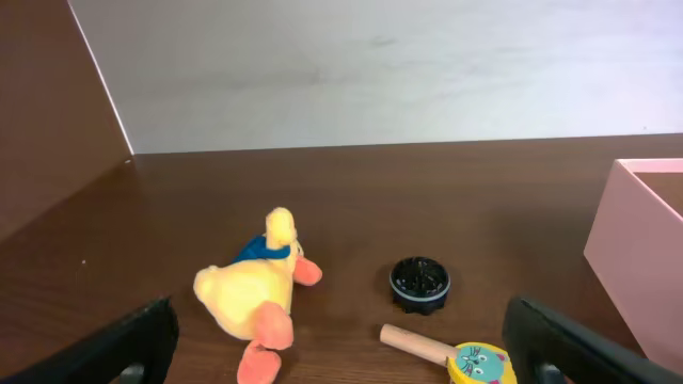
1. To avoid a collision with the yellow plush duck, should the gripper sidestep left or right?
right
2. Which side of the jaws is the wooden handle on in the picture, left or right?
right
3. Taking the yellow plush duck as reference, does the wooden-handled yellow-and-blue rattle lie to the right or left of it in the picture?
right
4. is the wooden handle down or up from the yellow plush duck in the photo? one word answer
down
